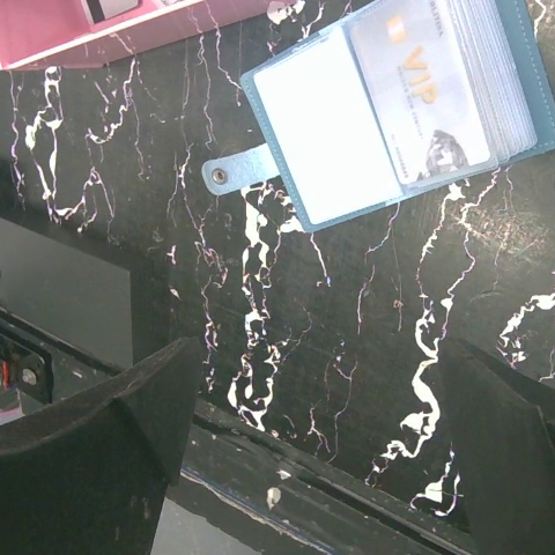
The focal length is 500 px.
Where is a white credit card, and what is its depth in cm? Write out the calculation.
Pixel: (405, 39)
Endpoints: (371, 101), (466, 71)
Size in the image = sqrt((466 - 371)**2 + (101 - 71)**2) = 100 px
Actual size ~ 5.2 cm
Depth = focal length * actual size / size in the image = 500 * 5.2 / 100 = 26.0 cm
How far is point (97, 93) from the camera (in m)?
0.37
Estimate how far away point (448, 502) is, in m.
0.37
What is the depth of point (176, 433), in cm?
12.4
